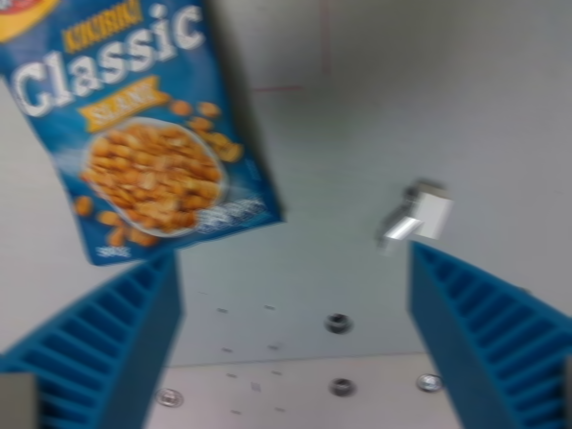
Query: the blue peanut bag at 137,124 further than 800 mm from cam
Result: No.
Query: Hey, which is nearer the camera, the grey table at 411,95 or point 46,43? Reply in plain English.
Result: It's point 46,43.
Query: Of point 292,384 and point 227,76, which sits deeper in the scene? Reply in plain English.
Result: Point 292,384, I'd say.
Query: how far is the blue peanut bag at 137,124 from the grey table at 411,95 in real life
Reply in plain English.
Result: They're about 219 mm apart.
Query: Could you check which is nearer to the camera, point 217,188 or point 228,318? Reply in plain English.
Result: Going with point 217,188.
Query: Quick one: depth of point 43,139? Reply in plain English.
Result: Around 453 mm.
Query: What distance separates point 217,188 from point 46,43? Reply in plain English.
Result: My estimate is 160 mm.
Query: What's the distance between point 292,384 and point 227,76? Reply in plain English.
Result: Somewhere around 336 mm.
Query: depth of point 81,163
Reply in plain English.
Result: About 462 mm from the camera.
